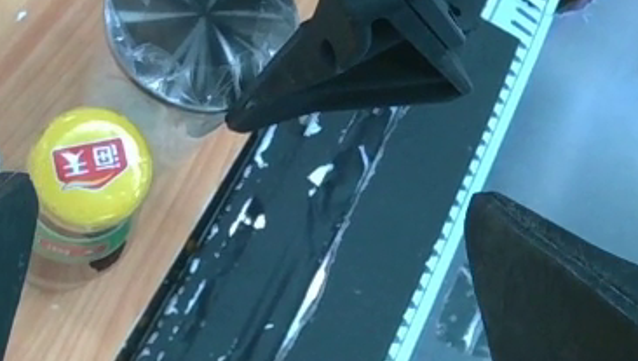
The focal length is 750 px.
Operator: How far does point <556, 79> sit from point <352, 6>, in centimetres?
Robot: Approximately 38.0 cm
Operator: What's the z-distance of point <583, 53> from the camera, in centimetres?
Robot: Approximately 51.4 cm
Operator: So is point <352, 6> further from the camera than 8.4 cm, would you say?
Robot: Yep
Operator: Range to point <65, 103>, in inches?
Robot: Approximately 14.9 in
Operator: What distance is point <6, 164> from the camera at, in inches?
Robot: Approximately 14.3 in
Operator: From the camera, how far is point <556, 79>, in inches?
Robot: Approximately 19.7 in
